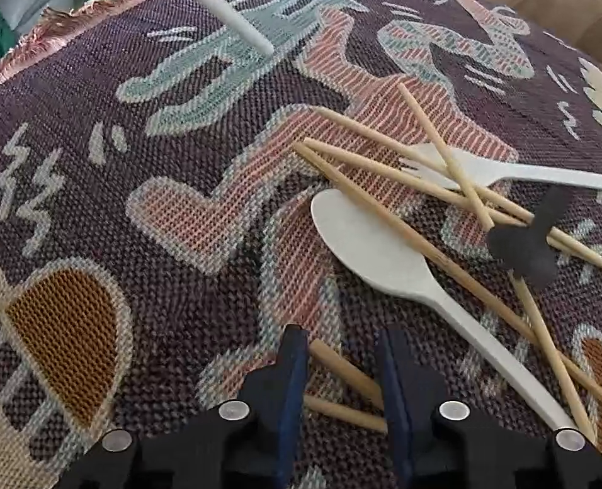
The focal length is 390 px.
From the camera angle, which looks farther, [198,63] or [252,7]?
[252,7]

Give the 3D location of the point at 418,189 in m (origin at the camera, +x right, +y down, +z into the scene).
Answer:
(0.051, -0.024, 0.164)

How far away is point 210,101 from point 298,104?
1.87 inches

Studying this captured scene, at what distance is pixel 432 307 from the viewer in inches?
5.25

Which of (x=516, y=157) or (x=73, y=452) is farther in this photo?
(x=516, y=157)

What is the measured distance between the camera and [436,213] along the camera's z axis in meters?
0.16

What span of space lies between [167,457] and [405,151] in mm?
161

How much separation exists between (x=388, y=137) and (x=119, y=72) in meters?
0.17

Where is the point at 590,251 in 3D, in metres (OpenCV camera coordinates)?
(0.140, 0.004, 0.151)

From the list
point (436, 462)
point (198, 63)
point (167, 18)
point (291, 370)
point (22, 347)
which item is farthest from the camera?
point (167, 18)

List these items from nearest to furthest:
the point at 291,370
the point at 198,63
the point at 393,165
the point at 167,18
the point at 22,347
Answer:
the point at 291,370 < the point at 22,347 < the point at 393,165 < the point at 198,63 < the point at 167,18

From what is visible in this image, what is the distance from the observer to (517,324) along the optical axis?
0.13 meters

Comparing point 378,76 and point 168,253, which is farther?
point 378,76

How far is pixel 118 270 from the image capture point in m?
0.14

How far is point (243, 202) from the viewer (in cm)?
15.5

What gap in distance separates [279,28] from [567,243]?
0.22 meters

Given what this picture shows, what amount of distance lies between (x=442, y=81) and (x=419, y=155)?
8.1 centimetres

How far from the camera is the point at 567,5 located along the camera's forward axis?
40.9cm

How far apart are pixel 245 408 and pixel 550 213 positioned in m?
0.16

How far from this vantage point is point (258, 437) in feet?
0.24

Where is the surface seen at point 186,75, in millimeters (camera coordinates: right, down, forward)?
(-68, -97, 203)

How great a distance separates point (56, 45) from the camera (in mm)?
226

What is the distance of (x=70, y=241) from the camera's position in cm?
14.1
